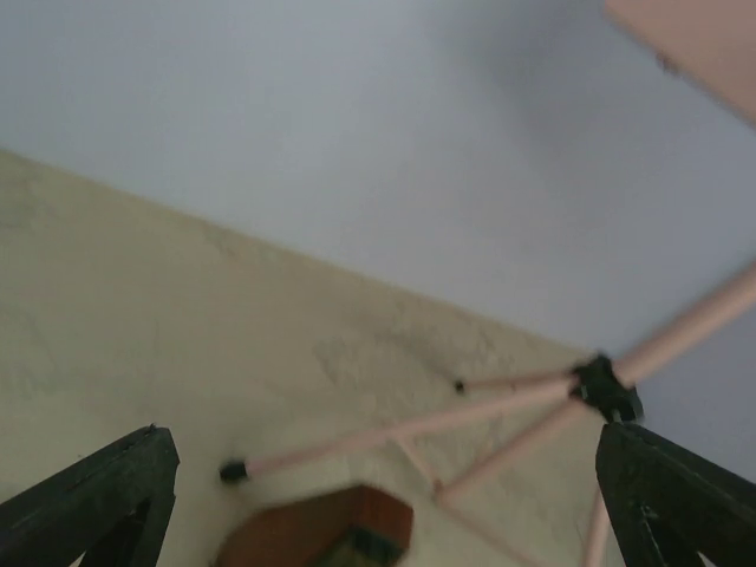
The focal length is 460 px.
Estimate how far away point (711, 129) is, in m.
0.618
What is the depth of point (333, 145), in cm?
57.3
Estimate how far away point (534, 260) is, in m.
0.756
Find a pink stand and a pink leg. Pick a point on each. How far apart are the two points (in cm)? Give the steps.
Pink stand: at (734, 298), depth ~ 28.8 cm
Pink leg: at (549, 392), depth ~ 34.1 cm
Offset in the image plane ~ 12.1 cm
Depth offset = 34.1 - 28.8 = 5.3 cm
Distance = sqrt(offset in the image plane**2 + depth offset**2) = sqrt(12.1**2 + 5.3**2) = 13.2 cm
